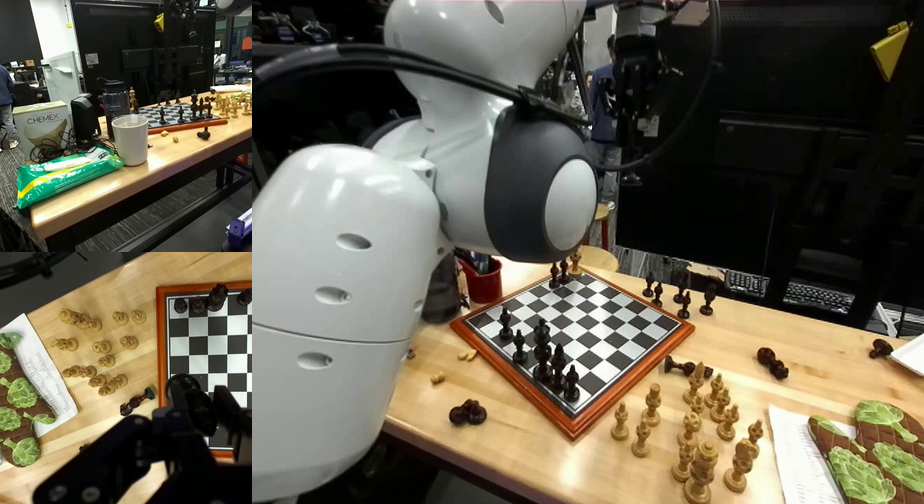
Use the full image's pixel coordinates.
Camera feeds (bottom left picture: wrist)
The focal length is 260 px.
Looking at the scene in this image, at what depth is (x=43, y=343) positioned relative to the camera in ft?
2.11

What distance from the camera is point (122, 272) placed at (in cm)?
57.6

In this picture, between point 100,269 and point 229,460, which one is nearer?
point 229,460

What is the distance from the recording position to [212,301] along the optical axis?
43.9 cm

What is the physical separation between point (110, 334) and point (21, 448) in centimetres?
35.2

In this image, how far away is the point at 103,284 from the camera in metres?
0.59

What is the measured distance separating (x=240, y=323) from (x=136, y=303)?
0.23m

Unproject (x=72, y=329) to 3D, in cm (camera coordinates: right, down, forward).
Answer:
(-12.3, -11.3, 62.1)

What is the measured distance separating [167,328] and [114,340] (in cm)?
12.8

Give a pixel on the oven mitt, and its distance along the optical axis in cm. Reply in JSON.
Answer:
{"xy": [12, 399], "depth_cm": 65.5}

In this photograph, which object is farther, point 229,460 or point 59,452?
point 59,452

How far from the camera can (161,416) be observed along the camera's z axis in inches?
5.11

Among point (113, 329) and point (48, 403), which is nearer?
point (113, 329)

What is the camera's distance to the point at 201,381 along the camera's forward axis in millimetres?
536

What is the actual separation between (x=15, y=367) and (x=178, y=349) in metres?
0.39

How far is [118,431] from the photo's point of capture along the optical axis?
4.43 inches

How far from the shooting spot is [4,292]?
5.578ft

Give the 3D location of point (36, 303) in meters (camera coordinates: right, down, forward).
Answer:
(-0.550, -0.463, 1.659)
